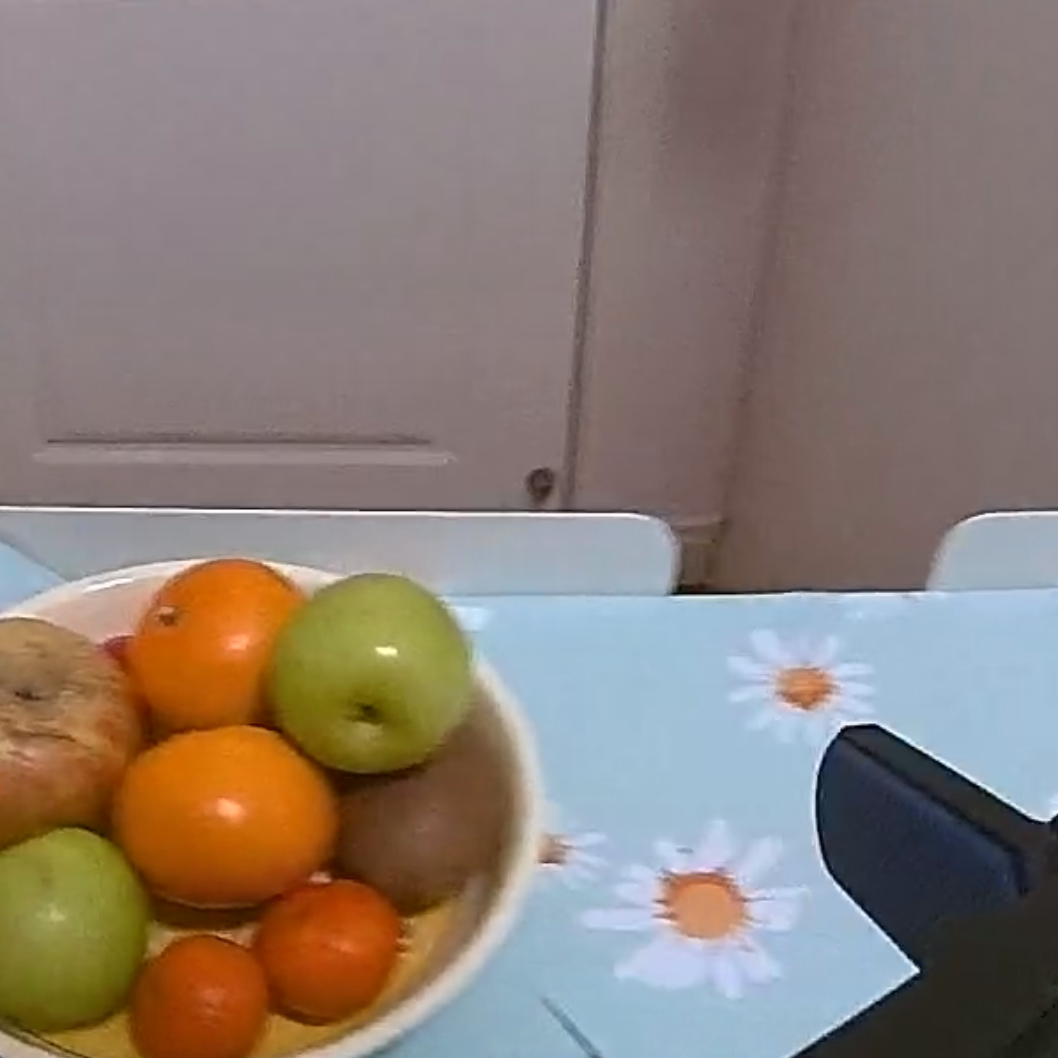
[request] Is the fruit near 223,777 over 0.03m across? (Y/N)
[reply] Y
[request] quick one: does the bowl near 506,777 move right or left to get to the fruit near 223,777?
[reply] Left
